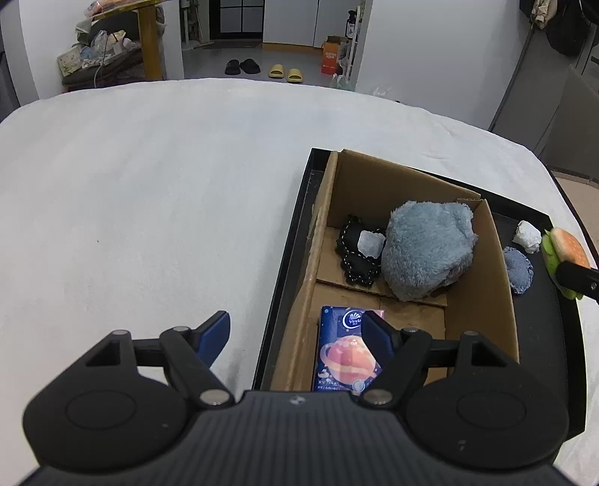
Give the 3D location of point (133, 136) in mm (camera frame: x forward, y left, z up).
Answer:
(374, 264, 180)

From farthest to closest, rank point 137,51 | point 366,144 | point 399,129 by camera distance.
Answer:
1. point 137,51
2. point 399,129
3. point 366,144

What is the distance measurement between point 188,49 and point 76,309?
276.8 centimetres

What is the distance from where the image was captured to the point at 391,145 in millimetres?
404

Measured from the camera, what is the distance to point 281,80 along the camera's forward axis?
58.82 inches

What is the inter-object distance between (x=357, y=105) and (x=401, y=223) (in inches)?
15.29

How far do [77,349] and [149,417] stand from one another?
216mm

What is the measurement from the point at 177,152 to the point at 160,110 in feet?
0.561

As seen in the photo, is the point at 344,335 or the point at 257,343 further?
the point at 257,343

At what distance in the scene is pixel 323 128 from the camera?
0.414m

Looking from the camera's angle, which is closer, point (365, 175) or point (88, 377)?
point (88, 377)

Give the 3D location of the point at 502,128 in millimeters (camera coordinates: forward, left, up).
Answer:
(1114, -1133, 653)

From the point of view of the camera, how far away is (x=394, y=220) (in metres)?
0.204

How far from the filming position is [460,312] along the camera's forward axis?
7.85 inches

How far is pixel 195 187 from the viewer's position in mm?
307

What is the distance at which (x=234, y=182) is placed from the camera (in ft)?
1.042

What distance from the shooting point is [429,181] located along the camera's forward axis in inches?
7.93

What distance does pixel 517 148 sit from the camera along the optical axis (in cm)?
48.1

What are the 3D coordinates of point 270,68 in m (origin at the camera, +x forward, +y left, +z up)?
(1.637, 0.177, 1.230)

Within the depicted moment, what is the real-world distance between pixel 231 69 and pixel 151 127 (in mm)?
1511

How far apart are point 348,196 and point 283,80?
1.587 metres

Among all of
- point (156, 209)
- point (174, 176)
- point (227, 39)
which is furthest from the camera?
point (227, 39)

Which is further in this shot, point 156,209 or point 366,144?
point 366,144
